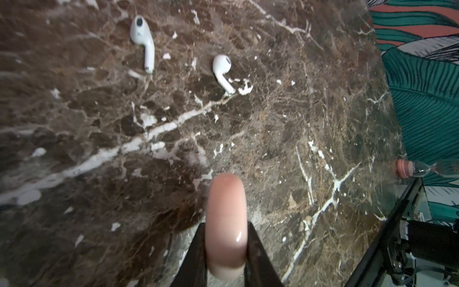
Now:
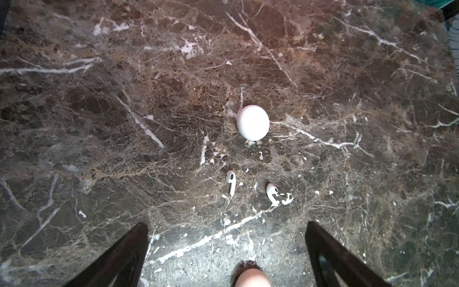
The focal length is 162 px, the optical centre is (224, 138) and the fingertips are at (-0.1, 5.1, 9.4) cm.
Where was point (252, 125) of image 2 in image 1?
out of view
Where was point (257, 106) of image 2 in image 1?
out of view
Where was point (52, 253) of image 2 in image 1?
out of view
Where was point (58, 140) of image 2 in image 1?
out of view
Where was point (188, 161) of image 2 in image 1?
out of view
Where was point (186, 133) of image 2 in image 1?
out of view
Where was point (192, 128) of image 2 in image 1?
out of view
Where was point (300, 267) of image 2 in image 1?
[275, 175]
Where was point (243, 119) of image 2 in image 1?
out of view
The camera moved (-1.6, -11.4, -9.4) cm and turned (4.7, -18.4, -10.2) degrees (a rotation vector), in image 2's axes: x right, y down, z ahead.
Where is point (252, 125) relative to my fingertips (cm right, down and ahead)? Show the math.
Same point in image 1: out of view, so can't triangulate
Depth by eye ≈ 22.9 cm
Right of the camera = (x - centre x) · depth / focal length = (252 - 224) · 22.9 / 162 = 4.0 cm
Down from the camera = (y - centre y) · depth / focal length = (125 - 138) · 22.9 / 162 = -1.8 cm
From the fingertips = (right, down, depth) - fingertips = (4.0, -1.8, 22.9) - (-0.1, 5.1, 9.4) = (4.1, -6.9, 13.5) cm
Between the fingers? no
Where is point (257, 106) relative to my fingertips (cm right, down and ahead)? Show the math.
Same point in image 1: out of view, so can't triangulate
Depth by eye ≈ 23.8 cm
Right of the camera ≈ 4.8 cm
Down from the camera ≈ -4.4 cm
From the fingertips = (right, down, depth) - fingertips = (4.8, -4.4, 23.8) - (-0.1, 5.1, 9.4) = (4.9, -9.5, 14.4) cm
Between the fingers? no
